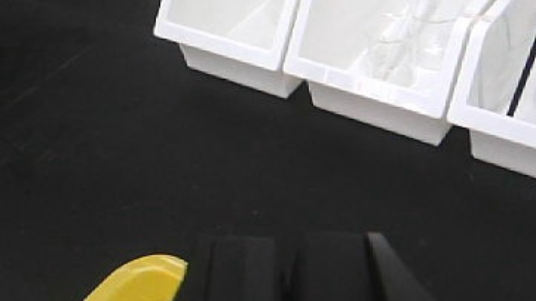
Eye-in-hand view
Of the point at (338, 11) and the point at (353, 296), the point at (353, 296) is higher.
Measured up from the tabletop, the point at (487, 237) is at 0.0 centimeters.
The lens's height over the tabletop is 43.6 centimeters.
